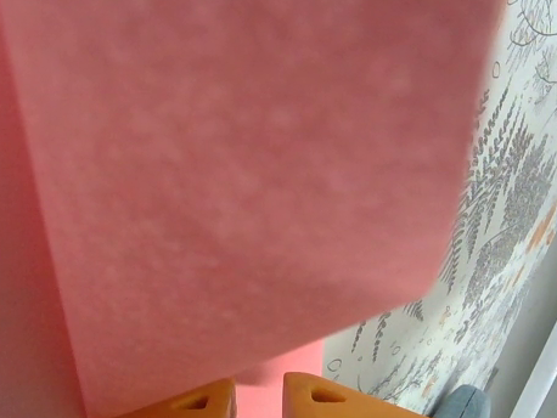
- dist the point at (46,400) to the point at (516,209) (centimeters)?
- Approximately 28.3cm.
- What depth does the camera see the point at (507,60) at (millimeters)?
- Approximately 164mm.
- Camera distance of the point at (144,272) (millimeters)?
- Approximately 61mm.
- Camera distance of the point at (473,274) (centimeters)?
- Approximately 25.9cm.
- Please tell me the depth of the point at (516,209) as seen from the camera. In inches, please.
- Approximately 11.3in.
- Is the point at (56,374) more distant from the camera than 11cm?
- No.
